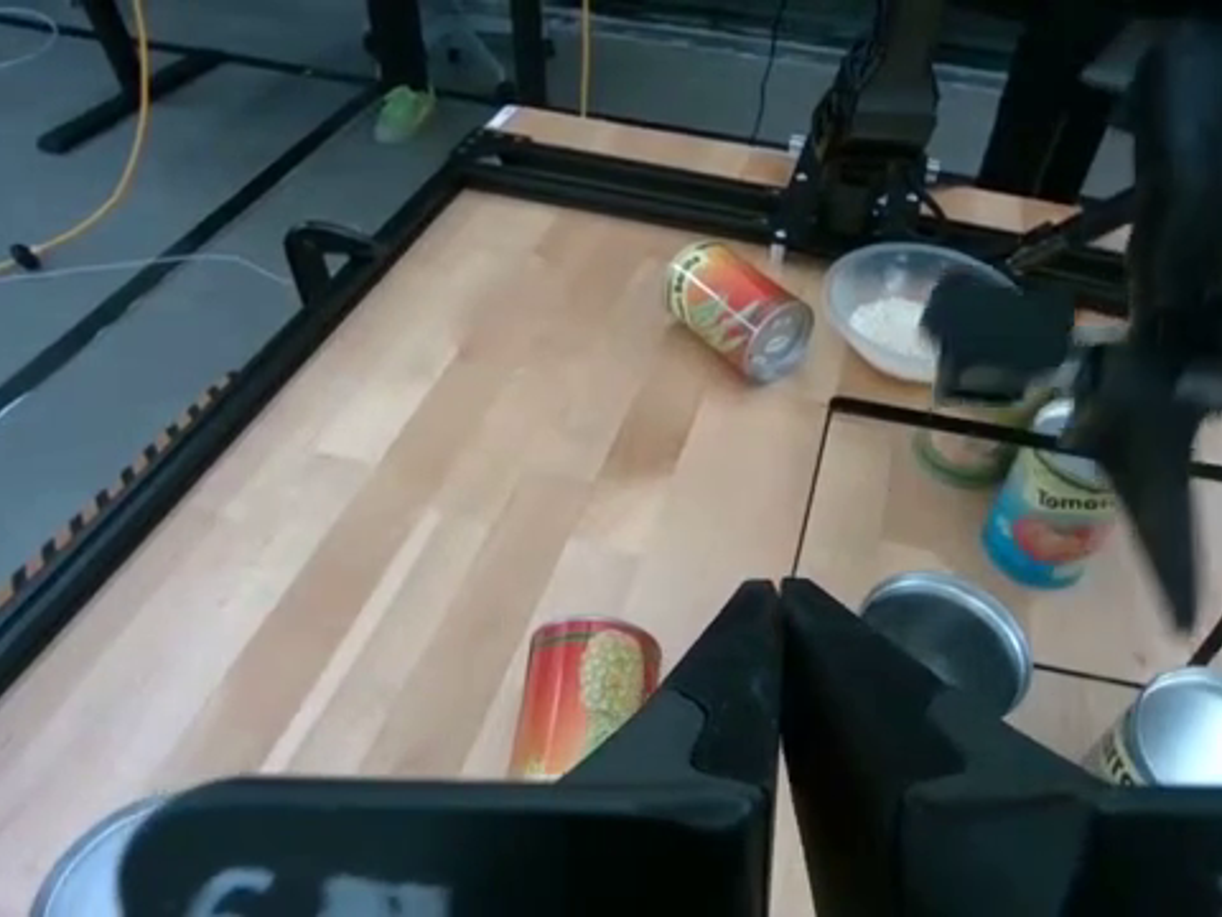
[request] I need the width of the can at 747,317.
[reply] ~7 cm
[request] Which is farther away in this picture, the silver lid at 1215,737 or the can at 747,317?
[reply] the can
[request] Could you tell me how long the can at 747,317 is in the real world?
[reply] ~12 cm
